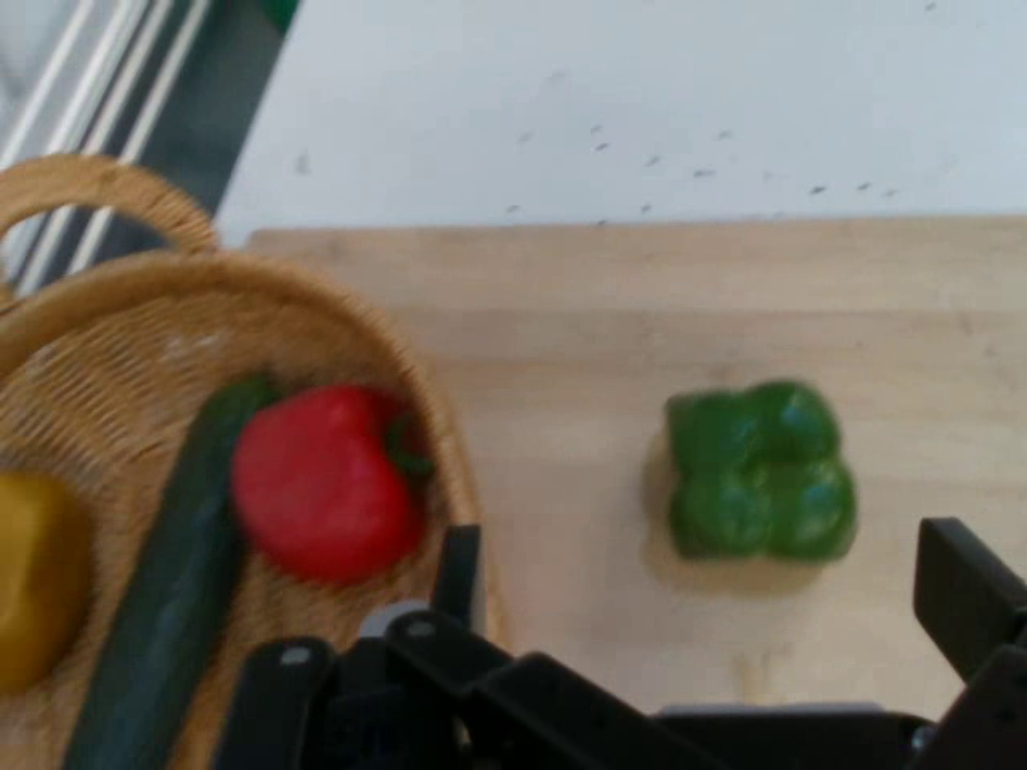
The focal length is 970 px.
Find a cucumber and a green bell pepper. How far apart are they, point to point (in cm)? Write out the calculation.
Cucumber: pixel (169, 618), depth ≈ 37.0 cm
Green bell pepper: pixel (764, 485), depth ≈ 31.1 cm
Difference in the image plane ≈ 21.8 cm
Depth difference = 37.0 - 31.1 = 5.9 cm
Total distance = sqrt(difference in the image plane^2 + depth difference^2) = sqrt(21.8^2 + 5.9^2) = 22.6 cm
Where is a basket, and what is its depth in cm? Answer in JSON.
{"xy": [116, 353], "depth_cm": 43.3}
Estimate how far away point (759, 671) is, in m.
0.36
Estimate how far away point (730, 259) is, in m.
0.44
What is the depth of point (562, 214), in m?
0.48
